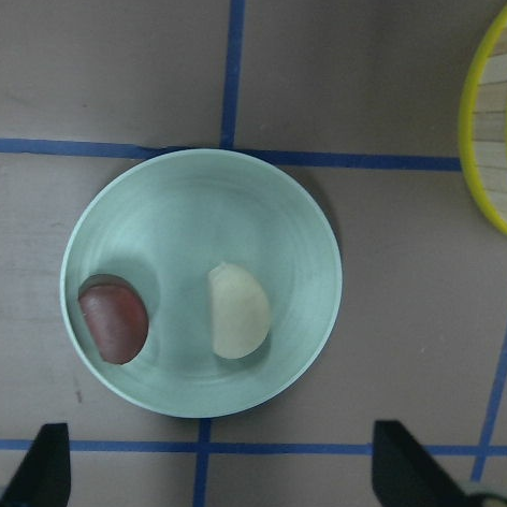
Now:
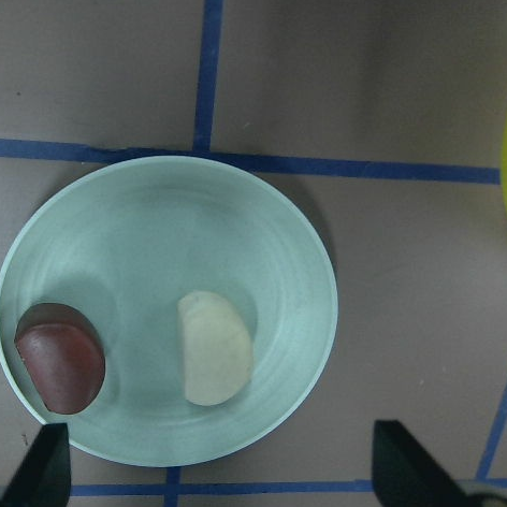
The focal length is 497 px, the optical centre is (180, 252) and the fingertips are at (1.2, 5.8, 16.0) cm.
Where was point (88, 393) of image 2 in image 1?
[135, 346]
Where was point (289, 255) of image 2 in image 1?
[300, 233]
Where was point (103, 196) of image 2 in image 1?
[148, 184]
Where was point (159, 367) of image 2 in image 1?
[192, 332]
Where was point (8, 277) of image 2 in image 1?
[73, 249]
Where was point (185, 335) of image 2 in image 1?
[213, 296]
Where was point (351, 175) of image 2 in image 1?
[351, 166]
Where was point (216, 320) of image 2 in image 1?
[239, 283]
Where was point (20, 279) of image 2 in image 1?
[82, 254]
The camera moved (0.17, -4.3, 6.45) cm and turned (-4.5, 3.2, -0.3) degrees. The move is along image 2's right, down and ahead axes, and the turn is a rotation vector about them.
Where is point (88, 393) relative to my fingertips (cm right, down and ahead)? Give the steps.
In image 1: (135, 346)
Lens distortion: small
Without the rotation = (135, 346) rotated by (4.5, -3.2, 0.3) degrees = (107, 306)
Disparity in y = 306 − 393 = -87 px
Pixels from centre = 306 − 252 = 54 px
Depth = (focal length × move down − pixels from centre × move ahead) / disparity = (497 × (-4.3) − 54 × 6.45) / (-87) = (-2137.1 − 348.3) / (-87) = -2485.4 / (-87) = 28.6 cm
Right of the camera = (x − centre x) × depth / focal length = (88 − 180) × 28.6 / 497 = -5.3 cm
Down from the camera = (y − centre y) × depth / focal length = (393 − 252) × 28.6 / 497 = 8.1 cm
Offset = (right, down, depth) − fingertips = (-5.3, 8.1, 28.6) − (1.2, 5.8, 16.0) = (-6.5, 2.3, 12.6) cm
Between the fingers? no
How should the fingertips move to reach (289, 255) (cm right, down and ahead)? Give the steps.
In image 1: (300, 233)
Lens distortion: small
Without the rotation = (300, 233) rotated by (4.5, -3.2, 0.3) degrees = (272, 195)
Disparity in y = 195 − 255 = -60 px
Pixels from centre = 195 − 252 = -57 px
Depth = (focal length × move down − pixels from centre × move ahead) / disparity = (497 × (-4.3) − (-57) × 6.45) / (-60) = (-2137.1 − (-367.65)) / (-60) = -1769.45 / (-60) = 29.5 cm
Right of the camera = (x − centre x) × depth / focal length = (289 − 180) × 29.5 / 497 = 6.5 cm
Down from the camera = (y − centre y) × depth / focal length = (255 − 252) × 29.5 / 497 = 0.2 cm
Offset = (right, down, depth) − fingertips = (6.5, 0.2, 29.5) − (1.2, 5.8, 16.0) = (5.3, -5.6, 13.5) cm
Between the fingers? no
